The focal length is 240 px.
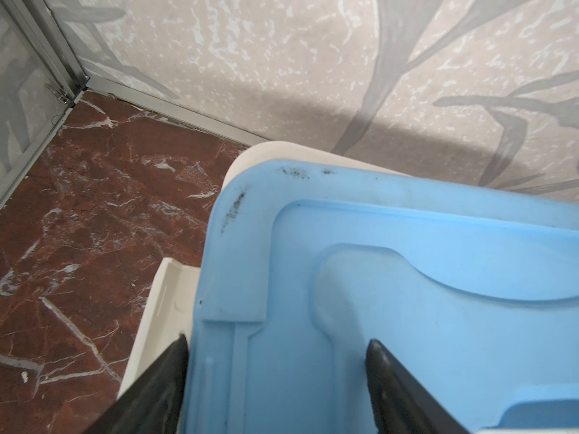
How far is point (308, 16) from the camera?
226 mm

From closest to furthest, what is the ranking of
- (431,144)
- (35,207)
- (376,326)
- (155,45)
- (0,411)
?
(376,326) → (0,411) → (35,207) → (155,45) → (431,144)

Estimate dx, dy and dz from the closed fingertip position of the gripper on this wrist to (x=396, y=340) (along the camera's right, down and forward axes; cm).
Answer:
(4.9, -0.4, 0.7)

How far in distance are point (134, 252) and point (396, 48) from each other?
0.329m

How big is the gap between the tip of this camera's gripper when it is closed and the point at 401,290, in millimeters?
60

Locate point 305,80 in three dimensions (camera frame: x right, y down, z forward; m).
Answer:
(0.018, -0.146, 0.281)

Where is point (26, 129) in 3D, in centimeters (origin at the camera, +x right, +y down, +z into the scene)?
(-34.7, -10.8, 30.1)

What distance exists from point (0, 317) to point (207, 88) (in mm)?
312

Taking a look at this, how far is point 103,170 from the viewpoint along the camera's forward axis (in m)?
0.276

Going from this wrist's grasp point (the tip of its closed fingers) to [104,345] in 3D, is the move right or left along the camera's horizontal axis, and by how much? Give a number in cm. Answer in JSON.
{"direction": "left", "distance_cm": 17.3}

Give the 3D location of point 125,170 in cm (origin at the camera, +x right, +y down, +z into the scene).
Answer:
(-19.9, -5.3, 28.3)

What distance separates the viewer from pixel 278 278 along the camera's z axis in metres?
0.094

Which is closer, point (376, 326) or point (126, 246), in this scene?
point (376, 326)

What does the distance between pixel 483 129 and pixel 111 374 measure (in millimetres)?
460

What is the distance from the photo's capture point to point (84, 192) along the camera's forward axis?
26.3 cm

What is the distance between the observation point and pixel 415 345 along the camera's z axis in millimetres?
103

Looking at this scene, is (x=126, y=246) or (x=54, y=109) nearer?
(x=126, y=246)

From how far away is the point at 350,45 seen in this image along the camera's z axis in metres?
0.241

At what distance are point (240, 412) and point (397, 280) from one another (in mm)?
77

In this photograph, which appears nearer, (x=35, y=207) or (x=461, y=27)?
(x=461, y=27)

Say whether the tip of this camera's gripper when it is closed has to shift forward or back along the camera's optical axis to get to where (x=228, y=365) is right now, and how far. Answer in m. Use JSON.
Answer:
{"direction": "back", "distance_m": 0.020}

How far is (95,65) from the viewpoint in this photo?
0.315m

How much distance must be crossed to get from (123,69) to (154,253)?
240 millimetres

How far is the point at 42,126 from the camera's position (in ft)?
1.046

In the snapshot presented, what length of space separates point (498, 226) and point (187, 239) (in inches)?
10.61

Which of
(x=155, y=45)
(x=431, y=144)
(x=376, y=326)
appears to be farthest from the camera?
(x=431, y=144)

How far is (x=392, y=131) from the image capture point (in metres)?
0.319
